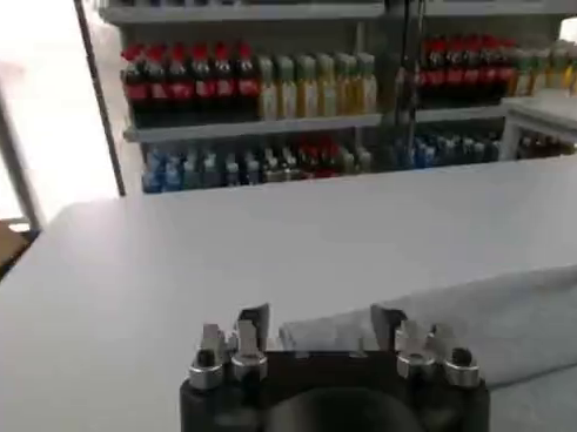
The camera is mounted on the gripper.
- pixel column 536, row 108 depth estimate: 1.16 meters
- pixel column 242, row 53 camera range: 1.31 meters
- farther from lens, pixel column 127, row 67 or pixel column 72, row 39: pixel column 72, row 39
